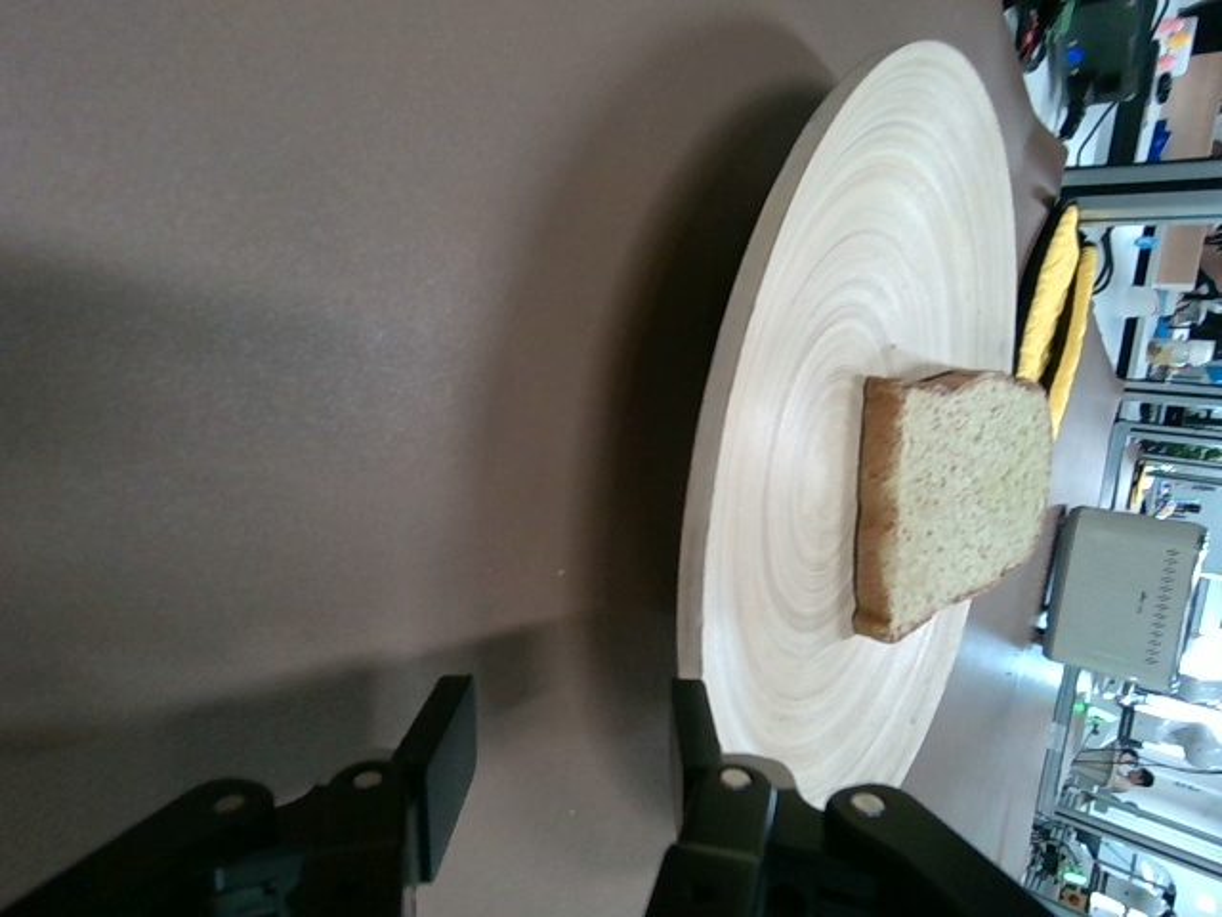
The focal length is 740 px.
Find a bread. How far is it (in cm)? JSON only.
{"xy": [957, 444], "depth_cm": 34.2}
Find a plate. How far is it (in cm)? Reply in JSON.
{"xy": [875, 272], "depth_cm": 29.4}
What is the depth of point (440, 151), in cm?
14.8
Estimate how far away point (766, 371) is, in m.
0.228
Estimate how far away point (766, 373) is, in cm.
22.8
